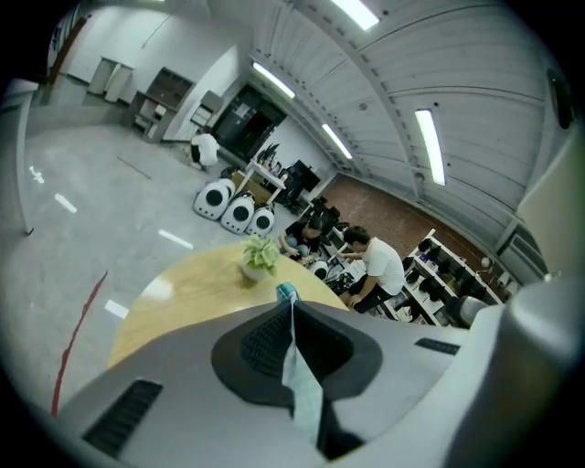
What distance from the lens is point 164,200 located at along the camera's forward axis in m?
1.142

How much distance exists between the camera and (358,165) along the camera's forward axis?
387.7 cm

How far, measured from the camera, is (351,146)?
349.1 centimetres

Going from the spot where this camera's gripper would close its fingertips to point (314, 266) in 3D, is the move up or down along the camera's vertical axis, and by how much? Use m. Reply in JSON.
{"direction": "down", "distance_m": 0.372}

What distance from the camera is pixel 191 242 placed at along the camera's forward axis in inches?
41.87

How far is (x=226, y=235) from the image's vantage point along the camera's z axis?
4.826 ft

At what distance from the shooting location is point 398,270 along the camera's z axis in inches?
43.25

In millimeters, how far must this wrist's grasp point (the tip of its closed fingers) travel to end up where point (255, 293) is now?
170

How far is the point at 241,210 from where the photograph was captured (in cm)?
148.4

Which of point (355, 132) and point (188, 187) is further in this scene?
point (355, 132)

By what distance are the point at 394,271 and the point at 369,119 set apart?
286.1 cm

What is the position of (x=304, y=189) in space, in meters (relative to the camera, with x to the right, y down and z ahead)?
(0.536, -1.698, 5.116)

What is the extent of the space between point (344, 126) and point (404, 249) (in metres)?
3.345

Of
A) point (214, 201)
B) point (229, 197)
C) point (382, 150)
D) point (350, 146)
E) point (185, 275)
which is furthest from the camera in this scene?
point (350, 146)

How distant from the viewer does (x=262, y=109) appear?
3.593 meters

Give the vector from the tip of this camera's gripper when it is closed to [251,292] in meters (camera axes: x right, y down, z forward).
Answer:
(-0.082, 0.058, 0.136)

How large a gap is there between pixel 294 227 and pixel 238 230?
0.674m

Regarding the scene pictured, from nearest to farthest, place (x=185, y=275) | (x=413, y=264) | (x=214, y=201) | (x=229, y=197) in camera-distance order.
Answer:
(x=185, y=275) < (x=214, y=201) < (x=229, y=197) < (x=413, y=264)

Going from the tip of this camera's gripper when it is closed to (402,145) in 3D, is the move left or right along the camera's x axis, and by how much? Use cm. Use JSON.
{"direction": "right", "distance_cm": 192.4}

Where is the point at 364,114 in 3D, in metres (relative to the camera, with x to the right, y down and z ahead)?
(1.460, -2.379, 2.048)

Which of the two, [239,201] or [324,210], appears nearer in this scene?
[239,201]

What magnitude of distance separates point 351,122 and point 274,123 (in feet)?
8.659

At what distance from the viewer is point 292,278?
38.4 centimetres

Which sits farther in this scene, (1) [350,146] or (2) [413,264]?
(1) [350,146]

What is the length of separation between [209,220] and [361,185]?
4.582 m

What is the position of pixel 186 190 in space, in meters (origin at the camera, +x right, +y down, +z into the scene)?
(-1.377, -0.574, 1.524)

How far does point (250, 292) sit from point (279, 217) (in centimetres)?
335.2
